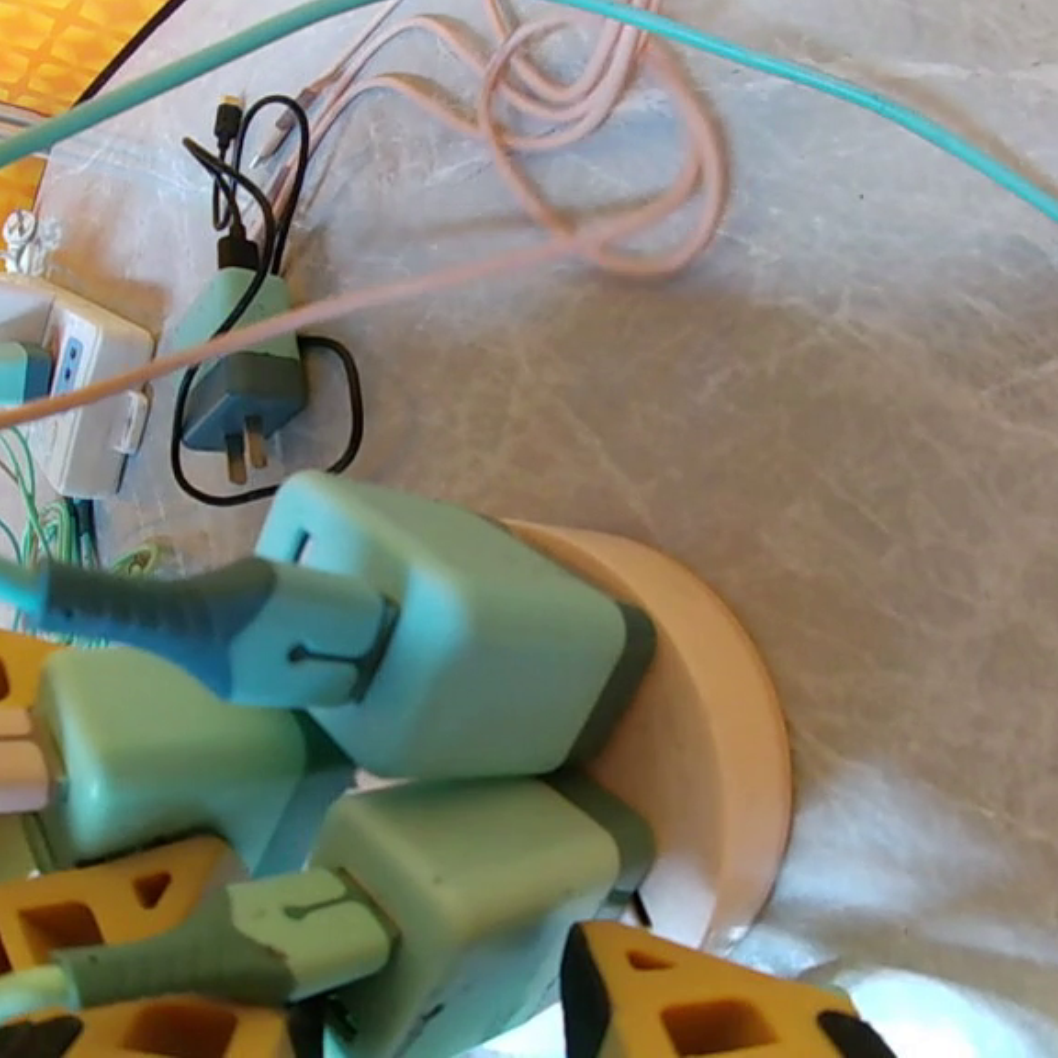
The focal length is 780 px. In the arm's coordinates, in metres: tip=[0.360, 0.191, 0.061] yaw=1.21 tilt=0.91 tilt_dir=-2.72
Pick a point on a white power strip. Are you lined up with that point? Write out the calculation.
White power strip: at (65, 371)
Spot straight below the gripper: (463, 927)
Offset right in the image ≈ -0.272 m
Offset up in the image ≈ 0.155 m
Image right, in the arm's axes = (cos(yaw), sin(yaw)) = (cos(1.21), sin(1.21)) = (0.353, 0.936)
Image up, in the arm's axes = (-sin(yaw), cos(yaw)) = (-0.936, 0.353)
Move = offset right · image right + offset up · image up = -0.272 · (0.353, 0.936) + 0.155 · (-0.936, 0.353) = (-0.241, -0.200) m
Goal = tip + move = (0.360, 0.191) + (-0.241, -0.200) = (0.119, -0.009) m
Distance to move = √((-0.241)² + (-0.200)²) = 0.313 m
Lined up (within 0.02 m)? 0.313 ≥ 0.02, so no
